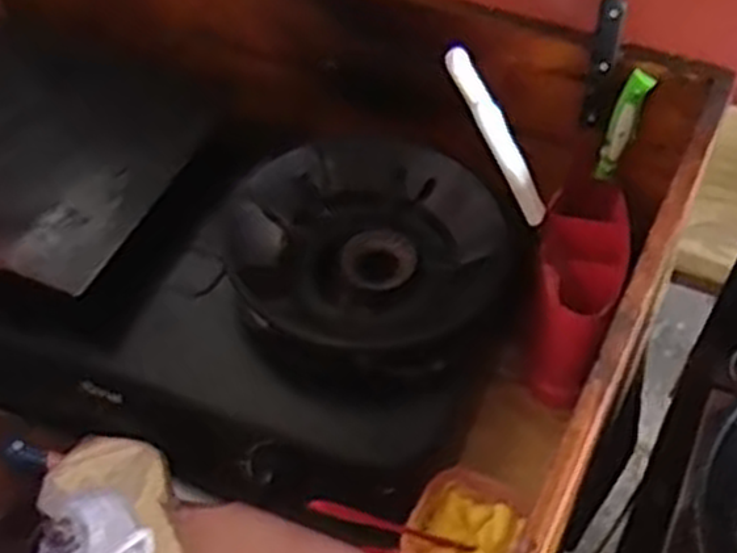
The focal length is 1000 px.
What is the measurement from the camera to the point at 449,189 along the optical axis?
3.141 ft

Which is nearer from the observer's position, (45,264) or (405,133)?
(45,264)

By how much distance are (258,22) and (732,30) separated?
1.507 feet

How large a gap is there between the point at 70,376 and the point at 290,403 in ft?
0.683

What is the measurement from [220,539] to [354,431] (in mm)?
147

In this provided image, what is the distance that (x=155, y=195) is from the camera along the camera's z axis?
931mm

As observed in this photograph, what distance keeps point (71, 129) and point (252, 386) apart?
34.5 cm

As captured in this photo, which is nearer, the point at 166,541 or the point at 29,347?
the point at 166,541

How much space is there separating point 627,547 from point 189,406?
39.8 cm

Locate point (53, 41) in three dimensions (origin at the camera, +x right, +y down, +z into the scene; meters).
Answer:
(-0.332, -0.247, 1.062)

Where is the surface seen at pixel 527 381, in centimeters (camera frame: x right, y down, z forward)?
(14.9, 9.9, 93.0)

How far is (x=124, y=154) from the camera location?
980mm

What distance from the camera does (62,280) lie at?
870mm

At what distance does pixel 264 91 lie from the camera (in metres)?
1.051

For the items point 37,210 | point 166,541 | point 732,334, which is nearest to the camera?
point 166,541

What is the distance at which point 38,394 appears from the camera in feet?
3.057

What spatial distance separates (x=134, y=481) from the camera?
2.523ft

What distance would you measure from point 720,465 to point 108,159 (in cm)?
62.1

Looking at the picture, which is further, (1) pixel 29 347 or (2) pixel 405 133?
(2) pixel 405 133

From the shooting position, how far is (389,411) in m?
0.861

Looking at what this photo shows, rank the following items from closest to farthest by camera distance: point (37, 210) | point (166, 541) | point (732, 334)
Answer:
1. point (166, 541)
2. point (732, 334)
3. point (37, 210)

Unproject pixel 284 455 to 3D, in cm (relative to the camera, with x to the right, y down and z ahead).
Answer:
(-7.1, 15.1, 83.6)

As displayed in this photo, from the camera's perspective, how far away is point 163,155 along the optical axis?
0.973 metres
